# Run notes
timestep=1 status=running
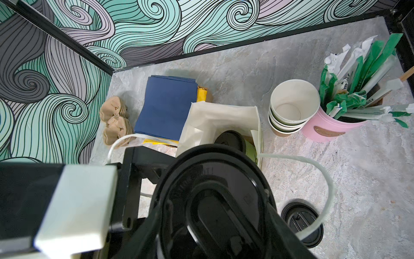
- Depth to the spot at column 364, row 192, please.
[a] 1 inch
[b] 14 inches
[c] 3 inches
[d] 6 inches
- b
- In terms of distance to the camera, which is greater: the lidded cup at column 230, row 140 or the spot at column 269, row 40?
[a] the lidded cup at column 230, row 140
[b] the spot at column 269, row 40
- b
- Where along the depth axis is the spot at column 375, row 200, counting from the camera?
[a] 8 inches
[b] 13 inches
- b
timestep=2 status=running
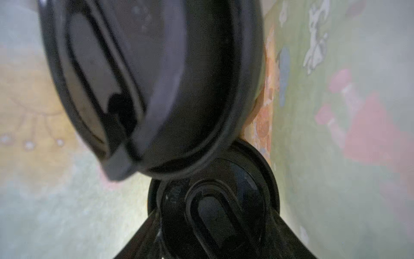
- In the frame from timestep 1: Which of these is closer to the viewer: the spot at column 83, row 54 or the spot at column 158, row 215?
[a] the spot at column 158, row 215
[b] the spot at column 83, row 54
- a
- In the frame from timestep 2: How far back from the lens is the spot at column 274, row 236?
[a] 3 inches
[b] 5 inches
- a
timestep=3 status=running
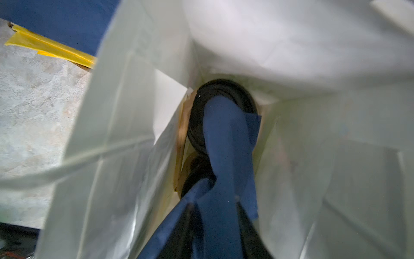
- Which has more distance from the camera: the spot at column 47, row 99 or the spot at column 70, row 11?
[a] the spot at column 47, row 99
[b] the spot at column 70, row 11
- a
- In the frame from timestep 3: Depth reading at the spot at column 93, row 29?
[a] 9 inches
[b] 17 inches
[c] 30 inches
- a
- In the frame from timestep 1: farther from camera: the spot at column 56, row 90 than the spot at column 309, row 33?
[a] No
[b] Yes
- b
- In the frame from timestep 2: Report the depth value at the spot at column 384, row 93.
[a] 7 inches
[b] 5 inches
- a
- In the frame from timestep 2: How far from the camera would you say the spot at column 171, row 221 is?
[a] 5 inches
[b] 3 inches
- b
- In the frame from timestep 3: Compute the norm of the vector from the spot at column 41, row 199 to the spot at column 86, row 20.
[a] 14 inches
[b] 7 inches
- a
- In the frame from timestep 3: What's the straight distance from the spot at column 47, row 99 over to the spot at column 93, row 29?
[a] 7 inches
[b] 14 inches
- a
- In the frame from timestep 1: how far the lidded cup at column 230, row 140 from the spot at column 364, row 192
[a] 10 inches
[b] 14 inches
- b
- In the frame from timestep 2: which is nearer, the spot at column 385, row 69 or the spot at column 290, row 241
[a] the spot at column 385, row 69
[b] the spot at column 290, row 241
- b
